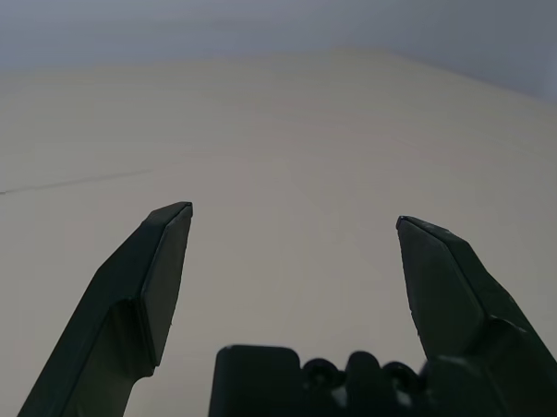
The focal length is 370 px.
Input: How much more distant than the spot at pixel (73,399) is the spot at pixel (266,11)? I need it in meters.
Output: 0.750 meters
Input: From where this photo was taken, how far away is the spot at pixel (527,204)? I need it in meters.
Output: 0.367 meters
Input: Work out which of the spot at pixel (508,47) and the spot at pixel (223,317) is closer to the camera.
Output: the spot at pixel (223,317)
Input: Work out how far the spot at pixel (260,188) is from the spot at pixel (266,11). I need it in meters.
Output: 0.592 meters
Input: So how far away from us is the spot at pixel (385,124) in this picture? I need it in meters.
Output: 0.547 meters
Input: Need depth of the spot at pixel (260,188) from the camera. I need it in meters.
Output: 0.393 meters
